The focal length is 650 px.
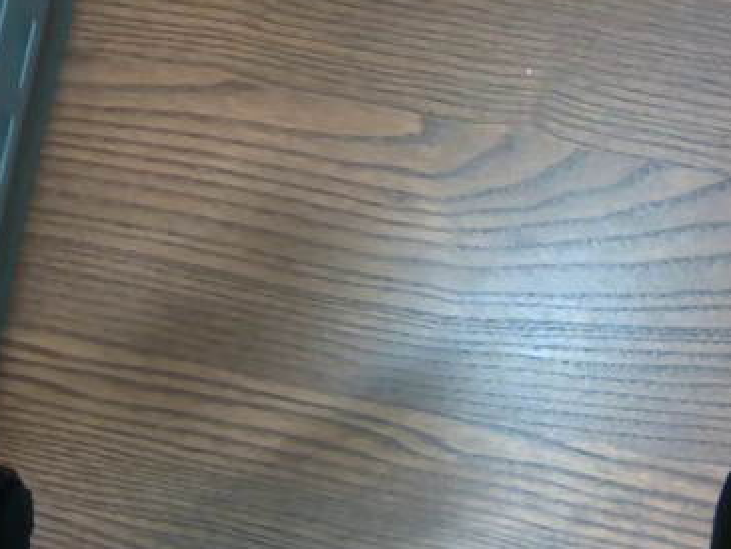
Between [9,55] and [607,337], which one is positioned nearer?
[9,55]

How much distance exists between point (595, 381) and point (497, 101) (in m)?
0.13

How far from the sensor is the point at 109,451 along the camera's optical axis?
0.27m

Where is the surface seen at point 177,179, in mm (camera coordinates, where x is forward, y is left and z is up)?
(278, 81, 41)

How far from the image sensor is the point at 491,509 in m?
0.26

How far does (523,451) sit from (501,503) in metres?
0.02

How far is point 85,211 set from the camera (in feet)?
0.91

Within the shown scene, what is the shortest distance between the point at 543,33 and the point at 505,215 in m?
0.08

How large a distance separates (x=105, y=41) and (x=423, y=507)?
9.55 inches

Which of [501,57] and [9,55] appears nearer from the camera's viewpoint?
[9,55]

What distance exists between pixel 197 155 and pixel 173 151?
0.42 inches

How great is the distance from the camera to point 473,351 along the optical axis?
0.27 m

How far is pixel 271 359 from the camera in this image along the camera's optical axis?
27.0cm

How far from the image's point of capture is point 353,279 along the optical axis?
274 millimetres

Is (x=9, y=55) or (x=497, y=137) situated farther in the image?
(x=497, y=137)

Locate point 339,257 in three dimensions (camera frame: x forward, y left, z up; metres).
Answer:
(0.275, 0.011, 0.007)

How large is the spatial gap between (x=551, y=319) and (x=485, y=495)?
0.253 ft

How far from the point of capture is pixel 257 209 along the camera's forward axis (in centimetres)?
27.7

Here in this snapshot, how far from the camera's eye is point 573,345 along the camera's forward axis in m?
0.27

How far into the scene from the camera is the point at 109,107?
282 mm

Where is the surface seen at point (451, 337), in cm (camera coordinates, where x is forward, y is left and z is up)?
(27.1, -3.6, -2.6)
